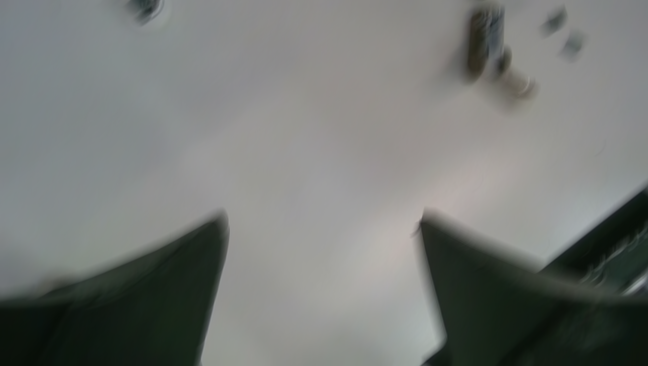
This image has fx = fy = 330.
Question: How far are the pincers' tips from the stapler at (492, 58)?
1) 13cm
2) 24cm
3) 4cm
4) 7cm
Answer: 2)

